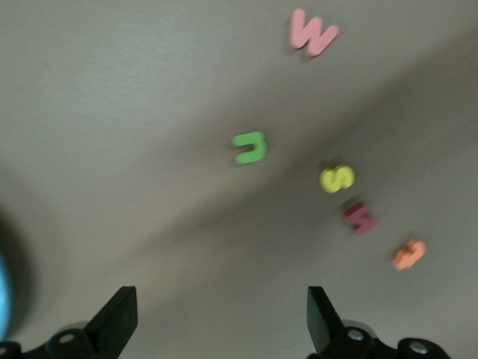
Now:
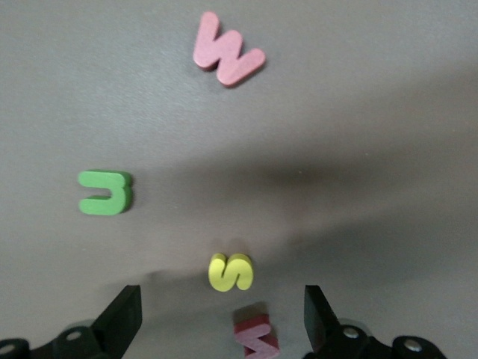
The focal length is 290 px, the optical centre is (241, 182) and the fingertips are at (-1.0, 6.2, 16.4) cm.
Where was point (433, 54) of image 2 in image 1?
out of view
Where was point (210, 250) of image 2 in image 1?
[320, 167]
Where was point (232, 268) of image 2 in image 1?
[339, 174]
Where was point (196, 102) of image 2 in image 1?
[294, 71]
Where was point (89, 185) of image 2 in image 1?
[240, 144]
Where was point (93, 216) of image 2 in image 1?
[246, 164]
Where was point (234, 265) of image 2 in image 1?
[340, 172]
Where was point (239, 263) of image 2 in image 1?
[344, 170]
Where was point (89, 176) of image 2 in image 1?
[239, 138]
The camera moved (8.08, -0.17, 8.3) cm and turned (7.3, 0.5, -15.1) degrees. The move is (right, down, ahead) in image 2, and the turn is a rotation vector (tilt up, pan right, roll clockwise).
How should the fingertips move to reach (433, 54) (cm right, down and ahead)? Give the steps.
In image 1: out of view, so can't triangulate
Estimated depth ~ 14.8 cm
Right of the camera = (x - centre x) * depth / focal length = (433 - 241) * 14.8 / 290 = 9.8 cm
Down from the camera = (y - centre y) * depth / focal length = (54 - 182) * 14.8 / 290 = -6.5 cm
From the fingertips = (right, down, depth) - fingertips = (9.8, -6.5, 14.8) - (-1.0, 6.2, 16.4) = (10.8, -12.7, -1.6) cm
If I closed now, would that point be between the fingertips? no
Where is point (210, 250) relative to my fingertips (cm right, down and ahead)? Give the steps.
In image 1: (320, 167)
Lens distortion: small
Corrected for the turn = (320, 167) rotated by (-7.3, -0.5, 15.1) degrees = (314, 224)
Disparity in x = 314 - 210 = 104 px
Pixels from centre = 314 - 241 = 73 px
Depth = (focal length * move right - pixels from centre * move ahead) / disparity = (290 * 8.08 - 73 * 8.3) / 104 = (2343.2 - 605.9) / 104 = 1737.3 / 104 = 16.7 cm
Right of the camera = (x - centre x) * depth / focal length = (210 - 241) * 16.7 / 290 = -1.8 cm
Down from the camera = (y - centre y) * depth / focal length = (250 - 182) * 16.7 / 290 = 3.9 cm
From the fingertips = (right, down, depth) - fingertips = (-1.8, 3.9, 16.7) - (-1.0, 6.2, 16.4) = (-0.8, -2.3, 0.3) cm
If I closed now, would that point be between the fingertips? no
